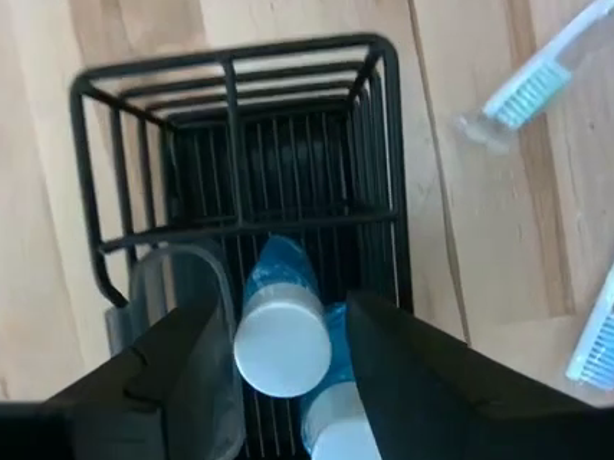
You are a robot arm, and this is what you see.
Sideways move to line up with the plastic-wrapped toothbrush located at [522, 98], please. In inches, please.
Right: 4.3 inches.

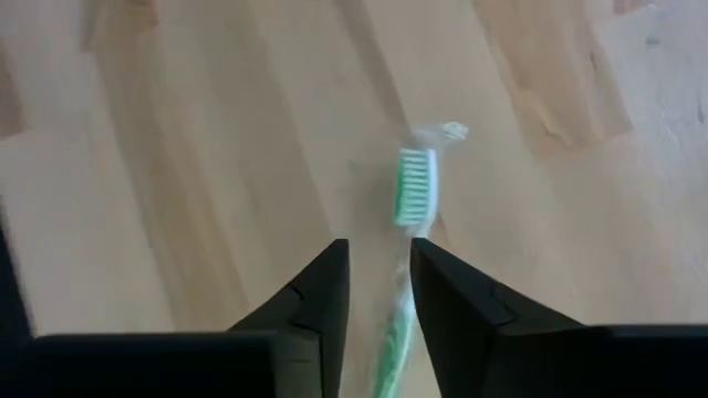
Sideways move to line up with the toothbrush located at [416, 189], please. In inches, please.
Right: 0.6 inches.

